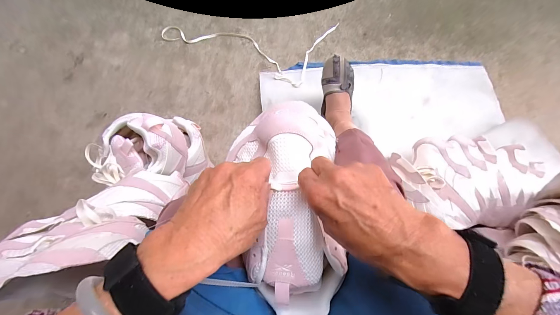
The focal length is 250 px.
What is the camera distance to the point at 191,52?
0.858 m

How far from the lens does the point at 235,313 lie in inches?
10.39

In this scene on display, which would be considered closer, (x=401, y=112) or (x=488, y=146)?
(x=488, y=146)

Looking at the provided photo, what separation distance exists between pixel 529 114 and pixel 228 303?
1091 millimetres

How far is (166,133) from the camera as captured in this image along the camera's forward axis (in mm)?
429

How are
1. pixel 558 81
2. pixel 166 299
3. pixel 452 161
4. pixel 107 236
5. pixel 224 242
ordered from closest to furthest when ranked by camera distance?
pixel 166 299 < pixel 224 242 < pixel 107 236 < pixel 452 161 < pixel 558 81

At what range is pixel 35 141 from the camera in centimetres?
71.8

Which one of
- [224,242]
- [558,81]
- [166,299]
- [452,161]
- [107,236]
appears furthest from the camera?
[558,81]

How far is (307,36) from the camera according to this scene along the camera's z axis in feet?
2.930

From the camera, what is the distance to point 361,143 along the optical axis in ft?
1.400

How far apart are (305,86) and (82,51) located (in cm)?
75.9

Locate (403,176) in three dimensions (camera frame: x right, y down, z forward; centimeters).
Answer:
(31.5, 4.9, 63.3)

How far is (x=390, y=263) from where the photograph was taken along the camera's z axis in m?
0.182

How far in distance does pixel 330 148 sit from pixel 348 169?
0.247 m

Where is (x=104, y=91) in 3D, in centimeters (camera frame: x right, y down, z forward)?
(-55.9, -21.0, 79.4)

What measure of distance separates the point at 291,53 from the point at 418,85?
0.447 meters

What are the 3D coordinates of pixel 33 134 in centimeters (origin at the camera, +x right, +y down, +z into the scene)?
(-71.5, -6.5, 72.1)

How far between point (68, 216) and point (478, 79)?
1.154 metres

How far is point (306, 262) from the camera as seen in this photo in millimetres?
261

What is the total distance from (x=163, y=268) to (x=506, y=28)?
1.332 m

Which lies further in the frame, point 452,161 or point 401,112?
point 401,112

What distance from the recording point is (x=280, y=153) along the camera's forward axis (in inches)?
11.20

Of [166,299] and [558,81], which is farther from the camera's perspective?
[558,81]
